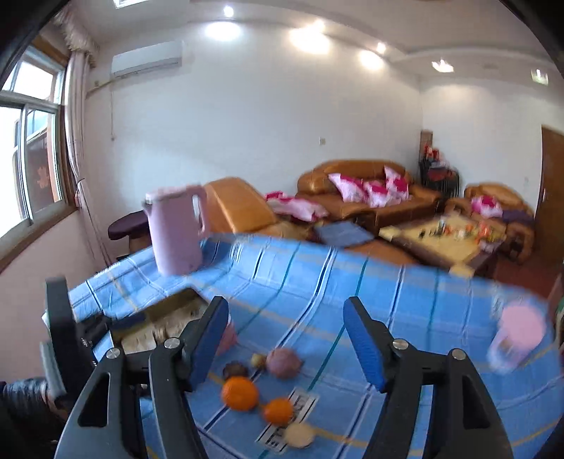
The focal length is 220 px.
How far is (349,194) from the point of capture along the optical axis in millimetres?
2186

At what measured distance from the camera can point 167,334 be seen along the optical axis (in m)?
0.330

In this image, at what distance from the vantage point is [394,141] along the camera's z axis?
305.7 cm

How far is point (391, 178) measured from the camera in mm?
2669

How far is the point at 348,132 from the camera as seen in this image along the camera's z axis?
2.676 metres

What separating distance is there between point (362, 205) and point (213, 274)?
190.4cm

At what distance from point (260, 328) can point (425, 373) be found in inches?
12.81

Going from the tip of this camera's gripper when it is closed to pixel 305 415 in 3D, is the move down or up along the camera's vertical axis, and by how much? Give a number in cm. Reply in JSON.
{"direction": "down", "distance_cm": 17.8}

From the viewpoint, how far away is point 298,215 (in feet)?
4.958

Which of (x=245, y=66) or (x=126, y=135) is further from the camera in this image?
(x=245, y=66)

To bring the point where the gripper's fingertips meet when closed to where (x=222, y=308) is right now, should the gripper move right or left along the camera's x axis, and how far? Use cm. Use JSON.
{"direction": "left", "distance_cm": 3.5}

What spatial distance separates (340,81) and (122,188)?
10.069 feet

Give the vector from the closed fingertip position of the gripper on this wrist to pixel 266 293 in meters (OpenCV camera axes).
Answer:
(-0.039, 0.068, 0.315)

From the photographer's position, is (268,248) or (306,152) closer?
(268,248)

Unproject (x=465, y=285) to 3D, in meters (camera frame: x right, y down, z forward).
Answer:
(0.351, 0.082, 0.305)

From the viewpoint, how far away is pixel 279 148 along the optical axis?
2387 mm

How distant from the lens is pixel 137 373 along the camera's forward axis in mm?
59

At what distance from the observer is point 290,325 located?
0.360 m

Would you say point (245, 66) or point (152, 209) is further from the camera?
point (245, 66)

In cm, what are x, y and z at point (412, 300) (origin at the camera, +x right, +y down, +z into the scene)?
(23.6, 10.5, 34.2)

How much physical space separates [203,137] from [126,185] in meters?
0.986

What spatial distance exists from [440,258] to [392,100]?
3150 millimetres

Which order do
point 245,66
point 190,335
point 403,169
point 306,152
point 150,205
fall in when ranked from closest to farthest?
point 190,335 < point 150,205 < point 245,66 < point 306,152 < point 403,169

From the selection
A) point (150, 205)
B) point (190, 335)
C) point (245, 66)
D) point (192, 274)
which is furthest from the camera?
point (245, 66)

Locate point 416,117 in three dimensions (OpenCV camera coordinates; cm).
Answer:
(256.9, -245.0, 309.8)

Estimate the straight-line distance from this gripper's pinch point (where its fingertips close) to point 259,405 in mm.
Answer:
199

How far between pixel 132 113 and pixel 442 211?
4.273m
